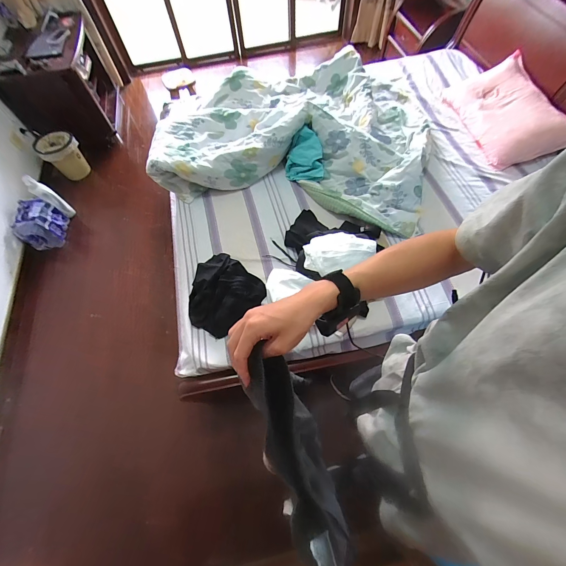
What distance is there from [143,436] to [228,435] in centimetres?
40.8

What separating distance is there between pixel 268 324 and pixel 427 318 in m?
0.990

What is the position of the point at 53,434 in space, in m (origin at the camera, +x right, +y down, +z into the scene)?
(-1.071, 0.704, 1.350)

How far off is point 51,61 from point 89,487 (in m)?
2.443

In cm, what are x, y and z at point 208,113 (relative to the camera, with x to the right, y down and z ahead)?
(-38.7, -87.8, 150.2)

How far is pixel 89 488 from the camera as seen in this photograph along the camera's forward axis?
1321 millimetres

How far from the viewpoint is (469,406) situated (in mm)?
314

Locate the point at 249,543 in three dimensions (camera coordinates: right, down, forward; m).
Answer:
(-0.135, 1.051, 1.169)

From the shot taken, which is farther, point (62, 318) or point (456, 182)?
point (62, 318)

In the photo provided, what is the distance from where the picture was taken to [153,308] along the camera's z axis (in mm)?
1605

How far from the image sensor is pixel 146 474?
51.70 inches

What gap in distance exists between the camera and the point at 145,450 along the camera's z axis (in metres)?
1.368

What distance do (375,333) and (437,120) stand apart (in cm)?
128.1

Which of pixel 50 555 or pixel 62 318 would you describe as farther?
pixel 62 318

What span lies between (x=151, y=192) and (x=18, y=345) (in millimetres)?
1163

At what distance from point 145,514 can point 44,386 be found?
0.750 metres

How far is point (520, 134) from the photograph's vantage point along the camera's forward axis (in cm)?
143.9

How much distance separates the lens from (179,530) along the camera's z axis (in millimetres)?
1156

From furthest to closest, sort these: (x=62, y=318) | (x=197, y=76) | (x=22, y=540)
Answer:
(x=197, y=76)
(x=62, y=318)
(x=22, y=540)

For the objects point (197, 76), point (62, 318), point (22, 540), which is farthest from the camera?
point (197, 76)

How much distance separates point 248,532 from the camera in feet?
3.942

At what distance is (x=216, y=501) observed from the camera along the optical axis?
128.5 cm
